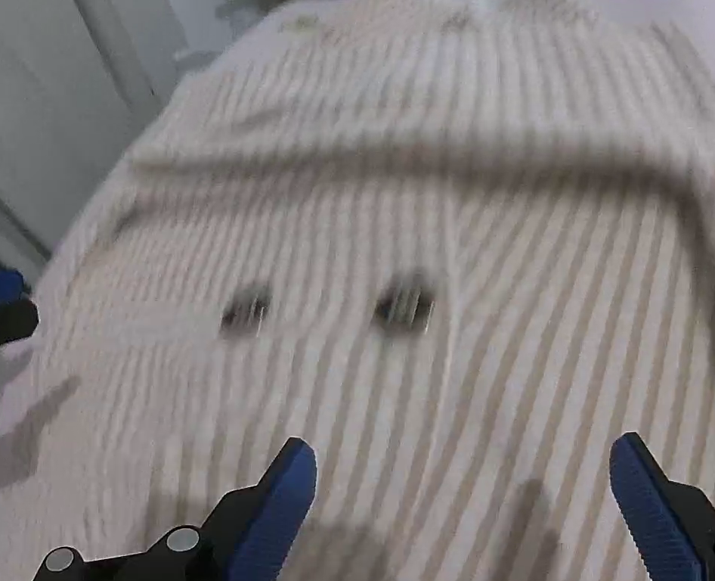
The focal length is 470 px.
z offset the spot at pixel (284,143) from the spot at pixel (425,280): 6.1 centimetres
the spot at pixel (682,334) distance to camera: 13.2 centimetres
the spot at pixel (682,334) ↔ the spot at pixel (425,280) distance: 10.0 centimetres
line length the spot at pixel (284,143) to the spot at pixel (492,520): 20.7 centimetres
